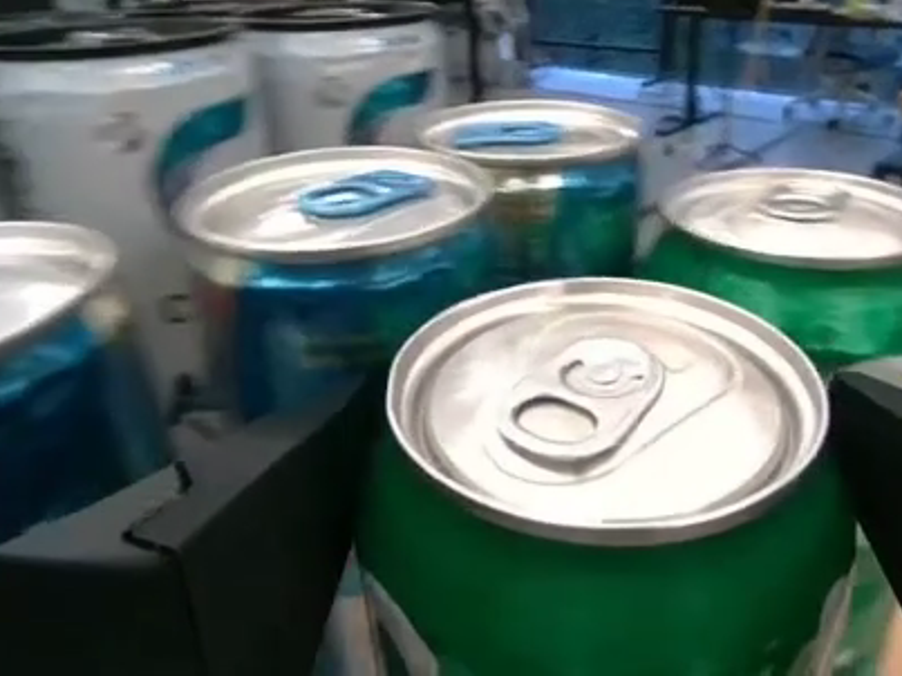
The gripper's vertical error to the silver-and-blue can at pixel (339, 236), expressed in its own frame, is 2 cm up.
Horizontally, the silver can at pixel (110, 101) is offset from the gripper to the left.
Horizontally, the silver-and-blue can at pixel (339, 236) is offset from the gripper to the left.
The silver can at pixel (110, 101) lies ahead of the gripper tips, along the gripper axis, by 4 cm.
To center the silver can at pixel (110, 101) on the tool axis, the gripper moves 9 cm left and 4 cm up.
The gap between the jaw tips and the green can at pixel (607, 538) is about 3 cm.
